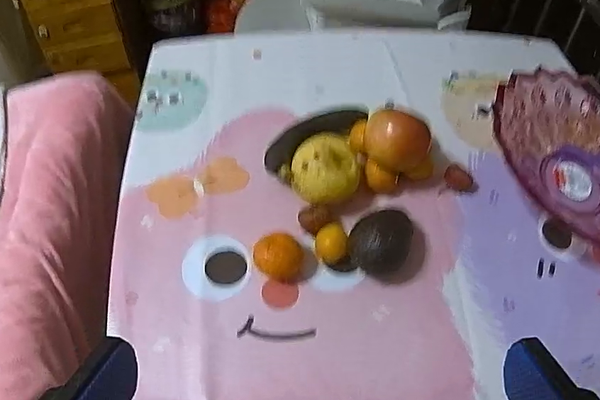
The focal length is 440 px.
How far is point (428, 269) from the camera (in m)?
0.42
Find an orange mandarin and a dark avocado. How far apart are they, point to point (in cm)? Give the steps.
Orange mandarin: pixel (278, 254), depth ≈ 38.4 cm
Dark avocado: pixel (380, 242), depth ≈ 37.8 cm
Gap in the image plane ≈ 9.0 cm
Depth gap = 38.4 - 37.8 = 0.6 cm
Distance = sqrt(gap in the image plane^2 + depth gap^2) = sqrt(9.0^2 + 0.6^2) = 9.0 cm
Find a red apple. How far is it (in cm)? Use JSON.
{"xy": [396, 138], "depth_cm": 40.2}
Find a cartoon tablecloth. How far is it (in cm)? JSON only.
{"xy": [318, 375], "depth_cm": 36.0}
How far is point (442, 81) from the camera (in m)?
0.56
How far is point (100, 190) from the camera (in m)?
0.71
